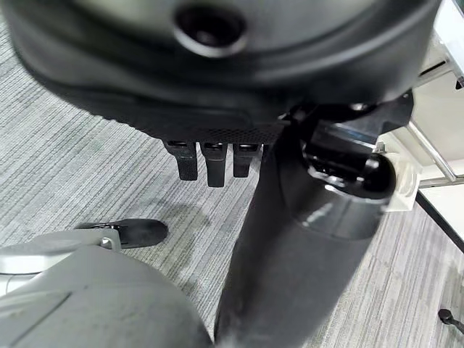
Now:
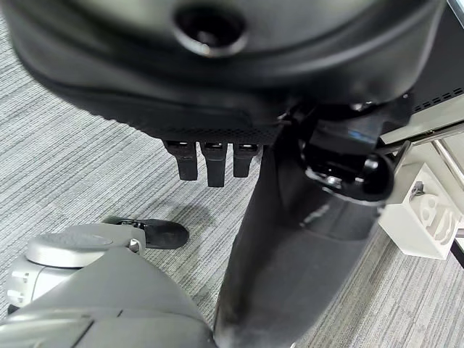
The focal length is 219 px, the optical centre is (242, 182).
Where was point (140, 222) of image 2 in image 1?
[114, 224]
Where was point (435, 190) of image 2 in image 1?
[396, 148]
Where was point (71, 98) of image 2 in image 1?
on the gripper
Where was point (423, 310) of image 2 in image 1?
[398, 259]
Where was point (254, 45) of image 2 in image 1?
on the gripper
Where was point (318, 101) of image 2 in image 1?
on the gripper
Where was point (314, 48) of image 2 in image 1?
on the gripper
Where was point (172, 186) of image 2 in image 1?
[142, 183]
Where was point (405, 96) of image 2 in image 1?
on the gripper
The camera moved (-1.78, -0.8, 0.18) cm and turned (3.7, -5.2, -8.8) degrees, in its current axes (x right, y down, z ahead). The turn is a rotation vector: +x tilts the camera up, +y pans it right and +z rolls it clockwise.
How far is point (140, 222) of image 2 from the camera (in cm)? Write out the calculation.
Same point in image 1: (114, 224)
Lens distortion: small
Without the rotation = (114, 224) rotated by (-3.7, 5.2, 8.8) degrees = (132, 218)
Parallax in x = 132 - 140 = -8 px, too small to triangulate
Depth by eye: about 51.9 cm
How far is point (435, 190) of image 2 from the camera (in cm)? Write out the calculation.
Same point in image 1: (396, 148)
Lens distortion: small
Without the rotation = (396, 148) rotated by (-3.7, 5.2, 8.8) degrees = (430, 187)
Parallax in x = 430 - 435 = -5 px, too small to triangulate
Depth by eye: about 66.3 cm
